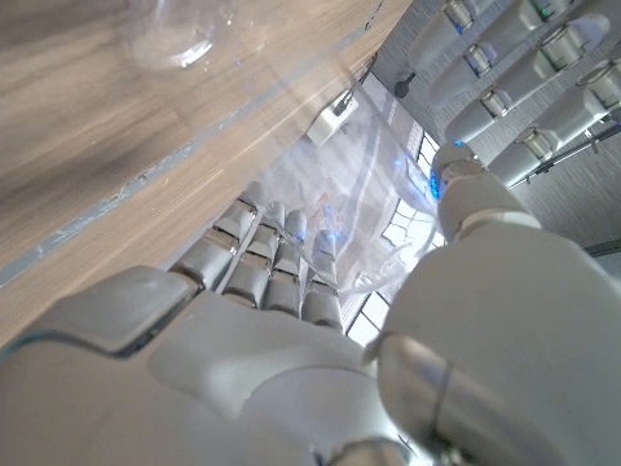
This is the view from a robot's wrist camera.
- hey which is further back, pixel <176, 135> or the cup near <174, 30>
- Pixel <176, 135>
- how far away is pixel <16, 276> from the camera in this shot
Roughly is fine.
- 166 mm
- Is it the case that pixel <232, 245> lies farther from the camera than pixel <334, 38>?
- No
